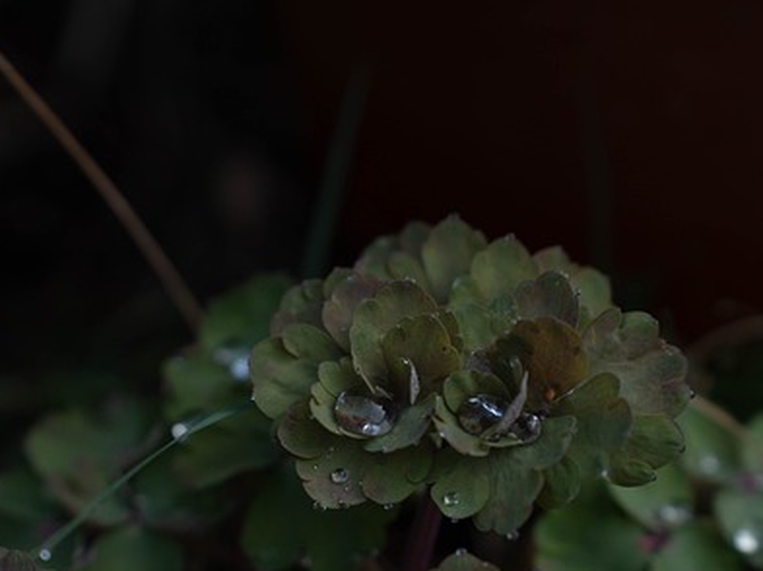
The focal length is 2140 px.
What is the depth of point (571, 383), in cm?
18.7
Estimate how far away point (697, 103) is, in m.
0.28
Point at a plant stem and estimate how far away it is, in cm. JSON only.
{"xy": [416, 554], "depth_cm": 19.8}
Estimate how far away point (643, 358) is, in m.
0.19
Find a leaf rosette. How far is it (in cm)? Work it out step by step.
Location: (464, 377)
Opposite edges: (251, 366), (686, 393)
Size in pixels = √((686 − 251)² + (393 − 366)²) = 436 px
True size ≈ 3.8 cm
Depth = focal length × true size / size in pixels = 2140 × 3.8 / 436 = 18.7 cm
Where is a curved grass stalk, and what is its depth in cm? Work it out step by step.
Location: (138, 467)
Opposite edges: (39, 548), (251, 401)
Size in pixels = √((251 − 39)² + (548 − 401)²) = 258 px
True size ≈ 2.6 cm
Depth = focal length × true size / size in pixels = 2140 × 2.6 / 258 = 21.6 cm
